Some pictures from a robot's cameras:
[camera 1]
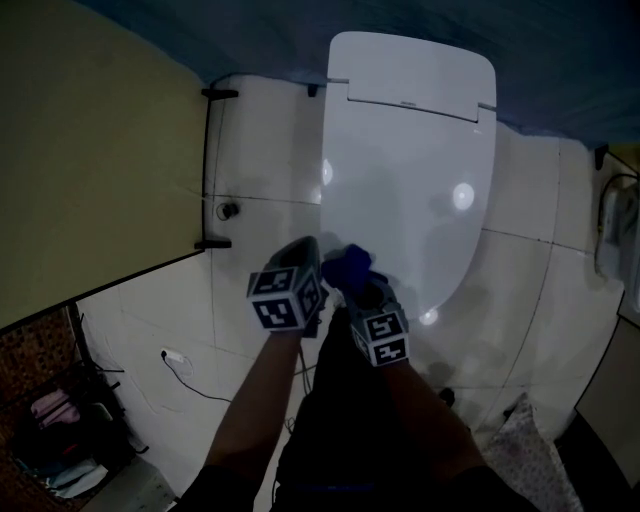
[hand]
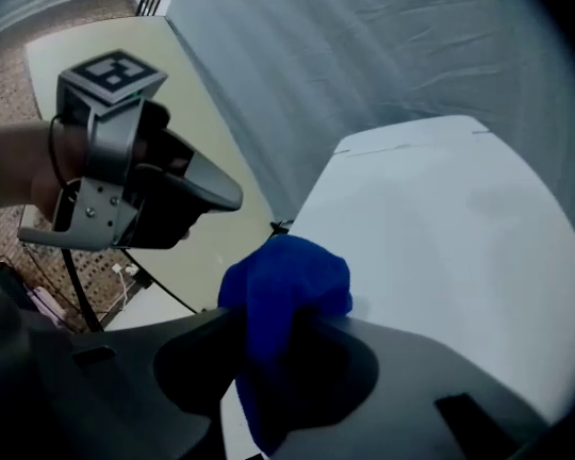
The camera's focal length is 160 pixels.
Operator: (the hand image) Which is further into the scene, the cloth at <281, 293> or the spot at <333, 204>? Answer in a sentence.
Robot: The spot at <333, 204> is further away.
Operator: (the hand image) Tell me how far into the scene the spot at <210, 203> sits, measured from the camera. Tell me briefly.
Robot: Somewhere near 13.1 cm.
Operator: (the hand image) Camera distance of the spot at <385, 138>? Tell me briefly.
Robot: Looks like 33.9 cm.
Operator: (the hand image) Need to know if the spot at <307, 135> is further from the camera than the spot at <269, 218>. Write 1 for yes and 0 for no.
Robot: 0
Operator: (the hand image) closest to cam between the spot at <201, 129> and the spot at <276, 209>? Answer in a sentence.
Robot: The closer one is the spot at <201, 129>.
